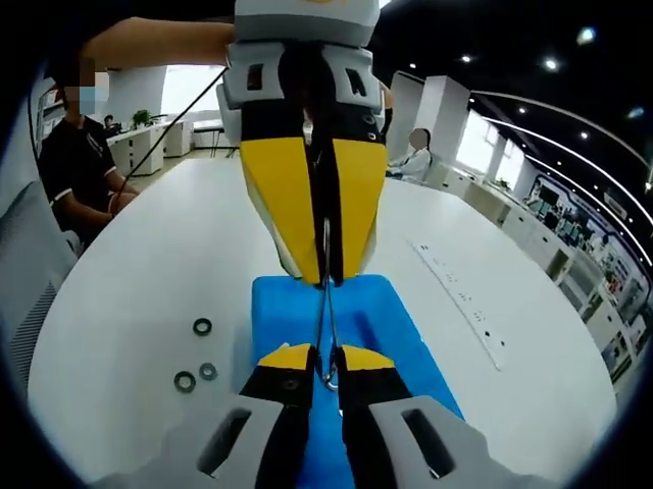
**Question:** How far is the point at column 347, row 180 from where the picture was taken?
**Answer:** ~0.066m

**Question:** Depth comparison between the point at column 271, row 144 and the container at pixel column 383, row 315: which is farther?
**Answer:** the container at pixel column 383, row 315

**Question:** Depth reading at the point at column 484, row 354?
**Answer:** ~0.191m

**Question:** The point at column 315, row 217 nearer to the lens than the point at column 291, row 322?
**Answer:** yes

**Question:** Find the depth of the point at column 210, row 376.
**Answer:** ~0.130m

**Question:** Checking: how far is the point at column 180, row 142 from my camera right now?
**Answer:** ~2.824m

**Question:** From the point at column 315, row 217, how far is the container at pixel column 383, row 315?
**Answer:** ~0.153m

